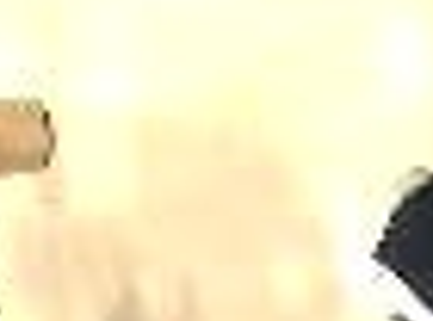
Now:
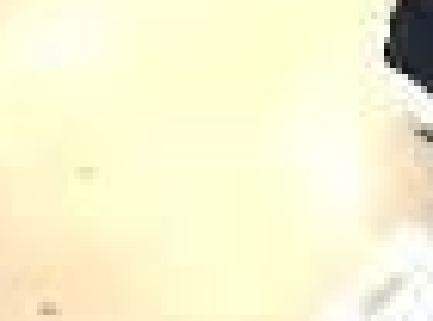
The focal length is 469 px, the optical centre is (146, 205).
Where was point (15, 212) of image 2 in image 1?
[227, 98]
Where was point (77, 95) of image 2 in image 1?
[286, 45]
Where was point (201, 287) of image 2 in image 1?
[319, 116]
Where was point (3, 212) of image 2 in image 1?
[217, 99]
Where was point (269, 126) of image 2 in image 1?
[355, 56]
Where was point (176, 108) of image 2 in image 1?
[326, 50]
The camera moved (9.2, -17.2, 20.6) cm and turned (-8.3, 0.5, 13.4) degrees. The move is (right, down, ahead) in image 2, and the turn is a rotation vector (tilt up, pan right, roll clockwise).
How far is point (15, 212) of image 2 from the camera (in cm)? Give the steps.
In image 1: (227, 98)
Lens distortion: small
Without the rotation = (227, 98) rotated by (8.3, -0.5, -13.4) degrees = (190, 8)
Disparity in y = 8 - 212 = -204 px
Pixels from centre = 8 - 205 = -197 px
Depth = (focal length · move down - pixels from centre · move ahead) / disparity = (469 · (-17.2) - (-197) · 20.6) / (-204) = (-8066.8 - (-4058.2)) / (-204) = -4008.6 / (-204) = 19.6 cm
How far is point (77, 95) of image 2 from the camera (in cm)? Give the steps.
In image 1: (286, 45)
Lens distortion: too large to triangulate
Depth ≈ 13.3 cm
